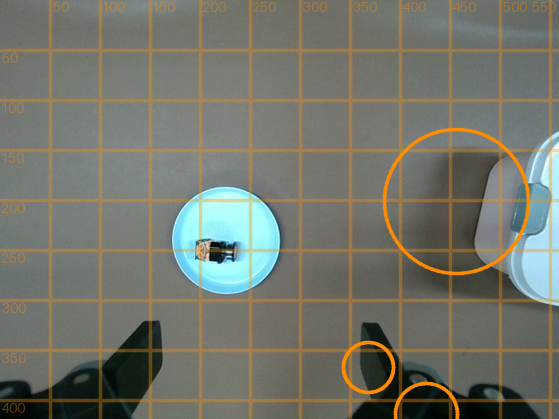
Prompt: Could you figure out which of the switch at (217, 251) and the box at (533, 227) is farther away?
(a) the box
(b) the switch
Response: b

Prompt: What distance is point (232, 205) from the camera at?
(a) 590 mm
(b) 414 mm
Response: a

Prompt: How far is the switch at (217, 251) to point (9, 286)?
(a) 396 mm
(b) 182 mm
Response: a

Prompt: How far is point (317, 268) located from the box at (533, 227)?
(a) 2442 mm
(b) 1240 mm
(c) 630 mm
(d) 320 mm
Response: d

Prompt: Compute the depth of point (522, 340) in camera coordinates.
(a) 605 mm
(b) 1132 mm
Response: a

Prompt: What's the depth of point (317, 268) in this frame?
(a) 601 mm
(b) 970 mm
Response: a

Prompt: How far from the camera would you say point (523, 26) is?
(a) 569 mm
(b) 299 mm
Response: a

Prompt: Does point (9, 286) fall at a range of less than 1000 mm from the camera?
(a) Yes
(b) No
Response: a

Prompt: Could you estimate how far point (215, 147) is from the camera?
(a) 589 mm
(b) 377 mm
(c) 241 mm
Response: a

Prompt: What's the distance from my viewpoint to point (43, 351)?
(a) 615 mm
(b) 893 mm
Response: a

